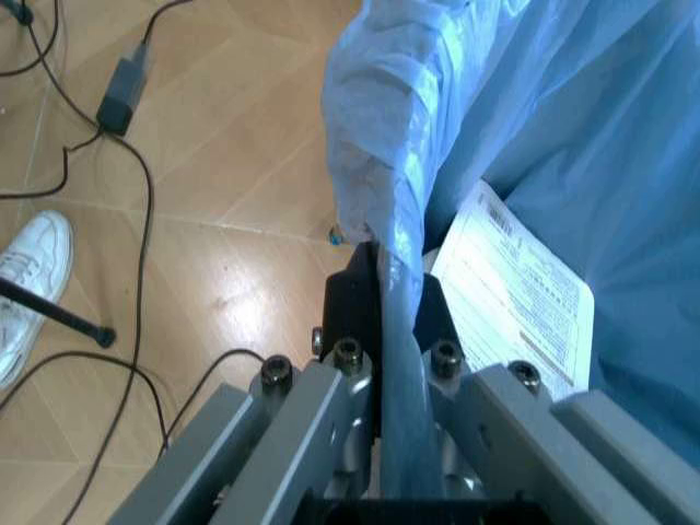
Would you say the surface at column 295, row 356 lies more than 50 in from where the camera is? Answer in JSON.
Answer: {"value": false}
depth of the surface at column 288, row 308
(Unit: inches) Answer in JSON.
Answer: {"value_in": 32.3}
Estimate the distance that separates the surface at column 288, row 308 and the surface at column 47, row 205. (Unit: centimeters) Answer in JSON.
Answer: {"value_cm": 54.0}
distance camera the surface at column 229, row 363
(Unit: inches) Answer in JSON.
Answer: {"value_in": 30.5}
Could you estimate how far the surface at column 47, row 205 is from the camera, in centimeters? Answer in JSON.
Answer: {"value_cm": 75.3}
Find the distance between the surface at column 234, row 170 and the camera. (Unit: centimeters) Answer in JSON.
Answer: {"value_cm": 84.5}
